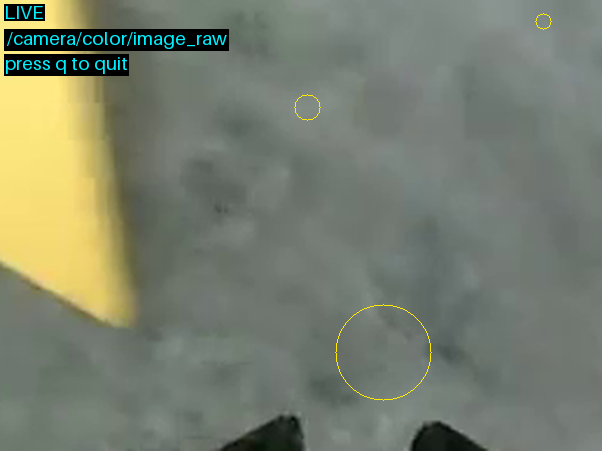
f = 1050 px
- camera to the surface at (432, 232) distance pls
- 132 mm.
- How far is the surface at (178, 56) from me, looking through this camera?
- 117 mm.
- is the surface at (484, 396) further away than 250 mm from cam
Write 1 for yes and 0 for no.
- 0
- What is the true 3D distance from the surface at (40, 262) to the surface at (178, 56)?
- 28 mm.
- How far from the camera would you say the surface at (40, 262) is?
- 123 mm.
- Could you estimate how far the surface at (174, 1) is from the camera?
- 115 mm.
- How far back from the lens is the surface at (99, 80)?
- 116 mm.
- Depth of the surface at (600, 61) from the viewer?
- 128 mm.
